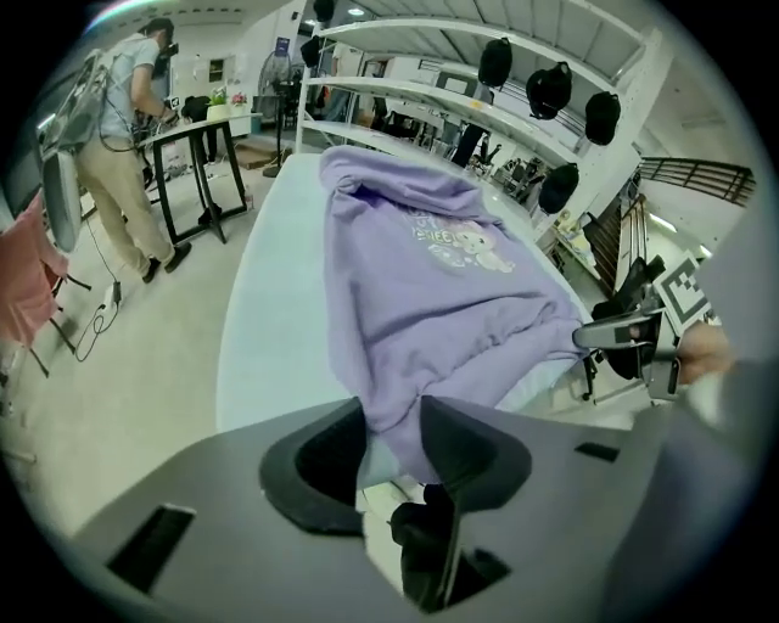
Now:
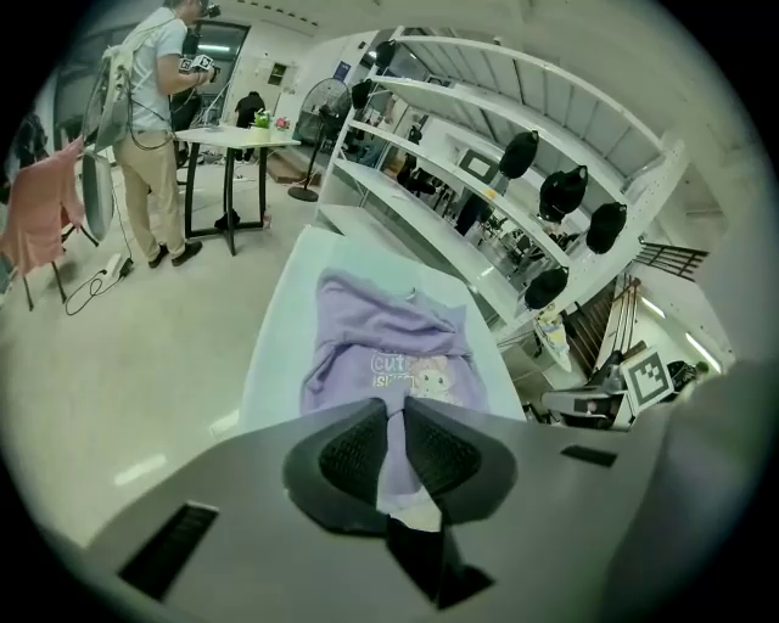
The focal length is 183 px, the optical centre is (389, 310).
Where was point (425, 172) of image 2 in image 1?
[399, 114]
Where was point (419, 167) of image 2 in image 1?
[391, 110]
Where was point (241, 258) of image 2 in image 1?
[233, 243]
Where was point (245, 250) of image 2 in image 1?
[234, 234]
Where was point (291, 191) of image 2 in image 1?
[266, 172]
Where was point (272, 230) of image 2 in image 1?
[257, 210]
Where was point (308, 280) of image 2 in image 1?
[306, 182]
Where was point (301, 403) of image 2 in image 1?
[323, 278]
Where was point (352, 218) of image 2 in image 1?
hidden
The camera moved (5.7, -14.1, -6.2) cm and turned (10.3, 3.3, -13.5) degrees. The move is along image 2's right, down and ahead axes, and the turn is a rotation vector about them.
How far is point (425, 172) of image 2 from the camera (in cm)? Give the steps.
In image 1: (399, 114)
Lens distortion: too large to triangulate
Estimated depth ≈ 199.4 cm
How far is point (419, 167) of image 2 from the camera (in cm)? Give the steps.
In image 1: (391, 110)
Lens distortion: too large to triangulate
Estimated depth ≈ 191.0 cm
